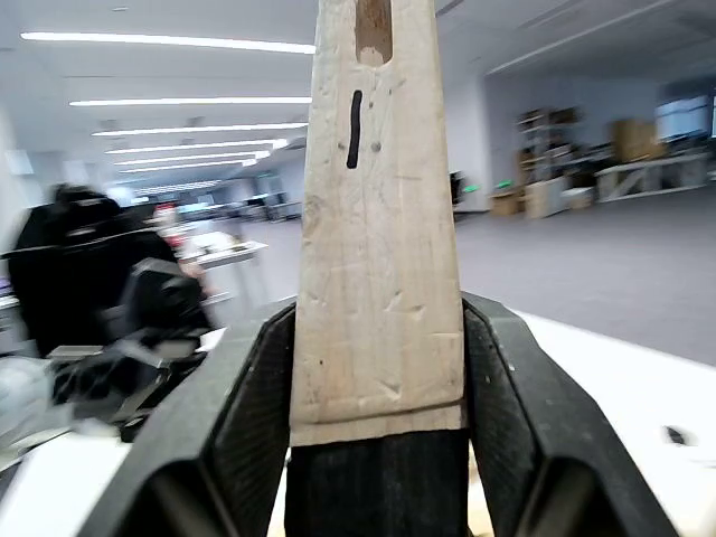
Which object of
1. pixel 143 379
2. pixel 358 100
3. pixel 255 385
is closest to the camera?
pixel 255 385

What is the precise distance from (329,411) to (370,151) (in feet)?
0.197

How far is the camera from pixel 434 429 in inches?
2.77

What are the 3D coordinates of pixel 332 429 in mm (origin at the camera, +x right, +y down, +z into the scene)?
(-8, 30, 70)

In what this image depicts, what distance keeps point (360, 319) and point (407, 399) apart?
0.020m

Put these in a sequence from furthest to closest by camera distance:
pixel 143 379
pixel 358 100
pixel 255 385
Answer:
pixel 143 379
pixel 358 100
pixel 255 385

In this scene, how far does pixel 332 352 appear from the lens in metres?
0.073

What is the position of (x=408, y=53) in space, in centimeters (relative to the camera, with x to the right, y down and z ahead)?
(0.9, -6.0, 8.8)

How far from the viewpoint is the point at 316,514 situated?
0.070 m

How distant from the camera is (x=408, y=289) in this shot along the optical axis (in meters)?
0.075

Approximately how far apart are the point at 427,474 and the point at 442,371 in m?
0.021

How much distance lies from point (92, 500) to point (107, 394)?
246 mm

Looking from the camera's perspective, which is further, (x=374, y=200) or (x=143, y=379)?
(x=143, y=379)

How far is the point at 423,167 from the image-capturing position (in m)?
0.081

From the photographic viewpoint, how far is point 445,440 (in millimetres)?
70

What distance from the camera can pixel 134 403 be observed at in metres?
0.212

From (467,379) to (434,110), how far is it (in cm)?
6.5

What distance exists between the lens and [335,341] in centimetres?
7.3

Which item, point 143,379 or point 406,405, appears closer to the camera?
point 406,405

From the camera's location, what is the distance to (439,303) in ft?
0.245

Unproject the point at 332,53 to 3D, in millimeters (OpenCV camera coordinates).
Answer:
(-10, -59, 87)
